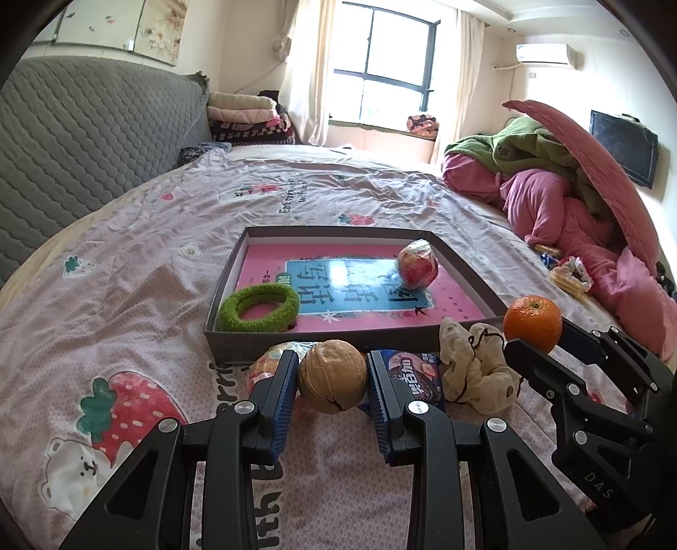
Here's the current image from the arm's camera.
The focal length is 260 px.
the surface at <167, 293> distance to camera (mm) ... 267
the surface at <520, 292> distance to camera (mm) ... 347
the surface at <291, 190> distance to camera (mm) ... 599
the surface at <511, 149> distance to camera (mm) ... 675
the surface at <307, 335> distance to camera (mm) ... 199
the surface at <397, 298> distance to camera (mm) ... 300
